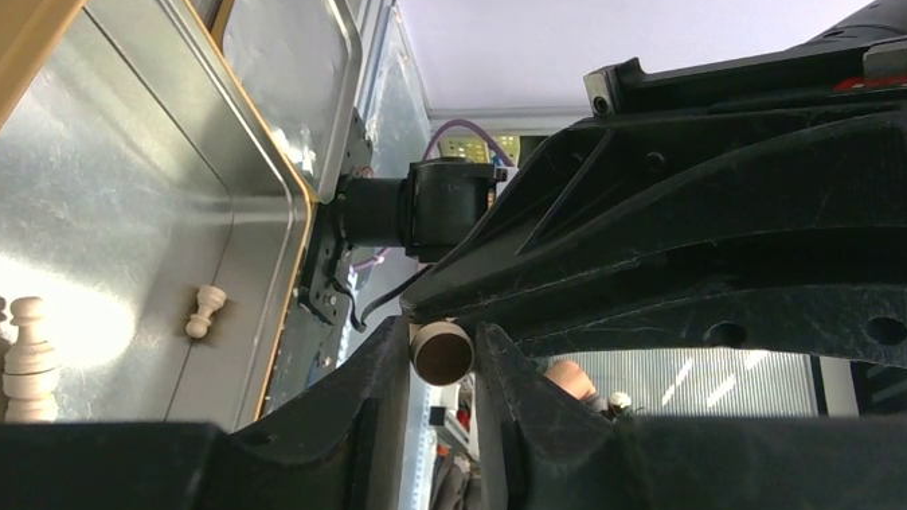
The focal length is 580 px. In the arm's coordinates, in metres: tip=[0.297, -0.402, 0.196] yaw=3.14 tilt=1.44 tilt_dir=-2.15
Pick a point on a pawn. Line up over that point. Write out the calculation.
Pawn: pixel (212, 296)
Spot straight below the gripper: (436, 321)
Error right in the image ≈ 0.140 m, ignoring height (the point only appears left of the landing spot because of the viewpoint)
Error up in the image ≈ 0.011 m
Image right, in the arm's axes = (cos(yaw), sin(yaw)) = (cos(3.14), sin(3.14)) = (-1.000, 0.002)
Image up, in the arm's axes = (-sin(yaw), cos(yaw)) = (-0.002, -1.000)
Move = error right × image right + error up × image up = 0.140 × (-1.000, 0.002) + 0.011 × (-0.002, -1.000) = (-0.140, -0.011) m
Target = tip + move = (0.297, -0.402) + (-0.140, -0.011) = (0.157, -0.413) m
Distance to move = √((-0.140)² + (-0.011)²) = 0.140 m
Lined up before moving (within 0.02 m)? 0.140 ≥ 0.02, so no
